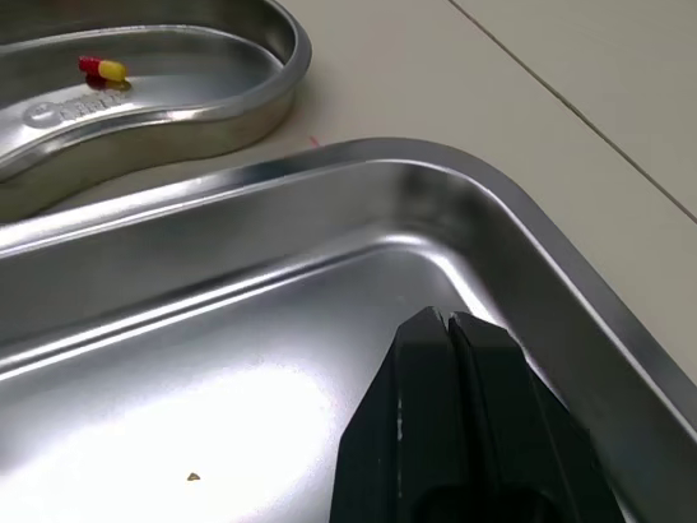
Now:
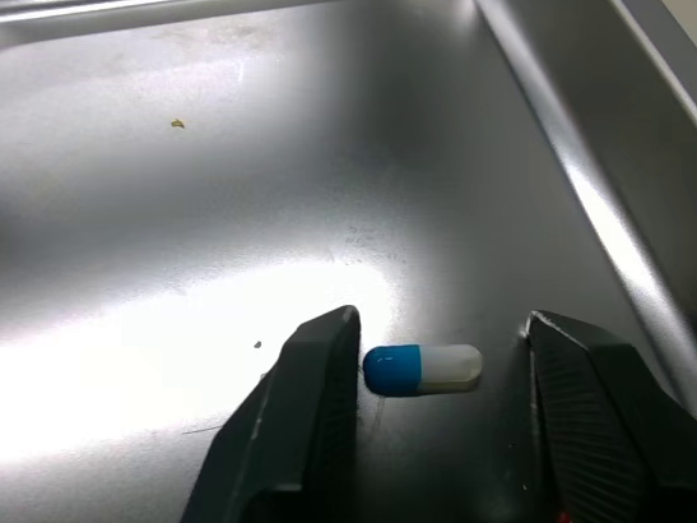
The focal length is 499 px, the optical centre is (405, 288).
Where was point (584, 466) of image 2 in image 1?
on the gripper
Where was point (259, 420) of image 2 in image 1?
on the gripper
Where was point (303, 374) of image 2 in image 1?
on the gripper
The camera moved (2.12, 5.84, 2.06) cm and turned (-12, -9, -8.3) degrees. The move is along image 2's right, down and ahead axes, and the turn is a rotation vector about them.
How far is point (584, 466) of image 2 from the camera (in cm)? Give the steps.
In image 1: it moves with the camera, so can't triangulate
Depth by eye ≈ 7.7 cm
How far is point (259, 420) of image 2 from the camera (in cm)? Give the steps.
In image 1: it moves with the camera, so can't triangulate
Depth by eye ≈ 6.9 cm
